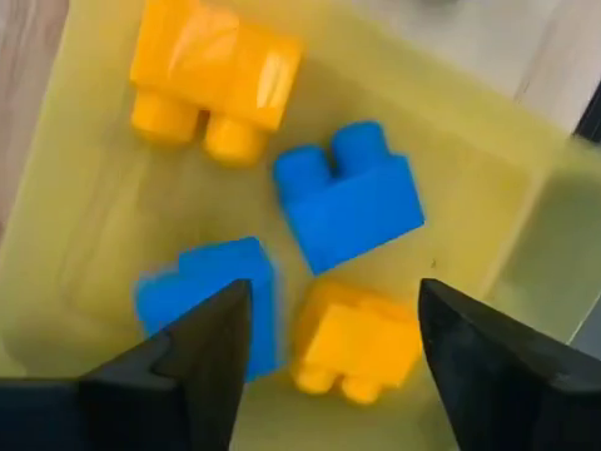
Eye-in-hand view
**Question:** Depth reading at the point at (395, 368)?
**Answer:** 23.5 centimeters

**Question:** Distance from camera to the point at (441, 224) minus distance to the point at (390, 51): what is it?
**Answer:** 3.6 centimeters

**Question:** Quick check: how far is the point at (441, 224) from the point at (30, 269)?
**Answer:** 23.1 centimeters

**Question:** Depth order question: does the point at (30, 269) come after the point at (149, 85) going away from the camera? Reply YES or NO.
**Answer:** YES

